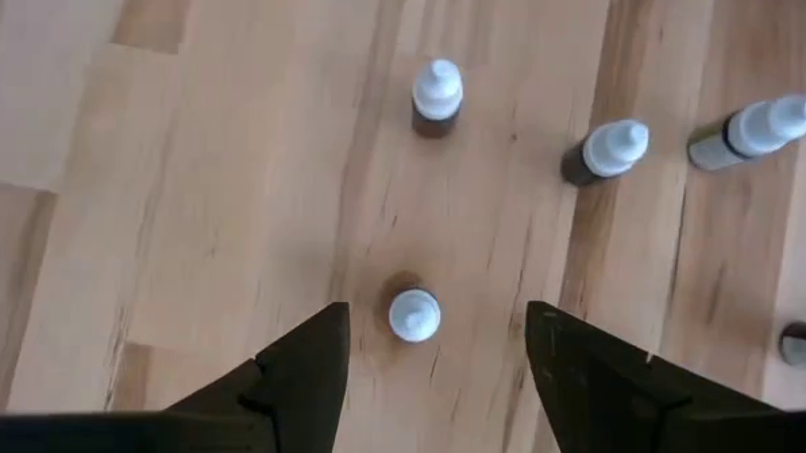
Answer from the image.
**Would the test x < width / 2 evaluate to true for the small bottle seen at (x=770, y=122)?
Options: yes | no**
no

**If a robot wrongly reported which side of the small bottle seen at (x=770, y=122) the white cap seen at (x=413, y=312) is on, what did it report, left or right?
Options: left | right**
right

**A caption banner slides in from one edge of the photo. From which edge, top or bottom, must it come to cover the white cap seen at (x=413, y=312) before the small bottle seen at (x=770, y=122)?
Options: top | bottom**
bottom

